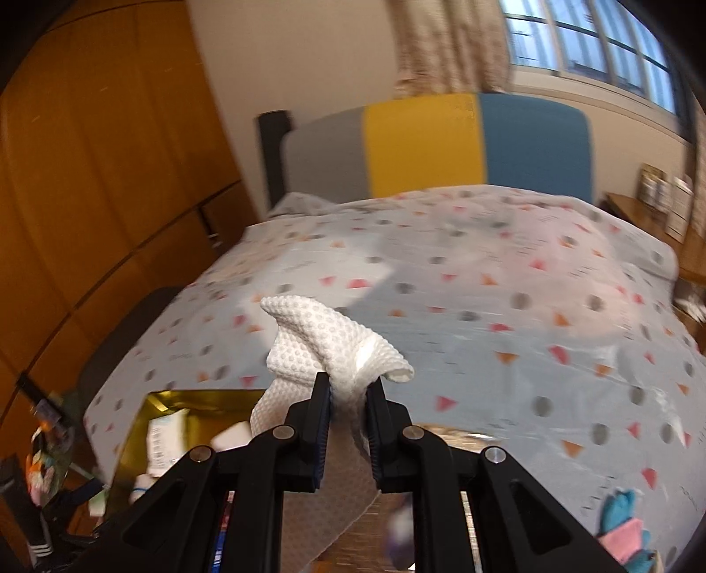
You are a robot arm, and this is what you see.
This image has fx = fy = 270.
camera range to the point at (401, 150):
74.5 centimetres
depth of the point at (449, 336):
38.9 centimetres
nearer the camera, the point at (388, 267) or the point at (562, 436):
The point at (562, 436)
depth to the point at (462, 377):
33.1 centimetres
depth at the point at (238, 155):
127.4 centimetres
the point at (272, 195) depth estimate:
114.1 centimetres
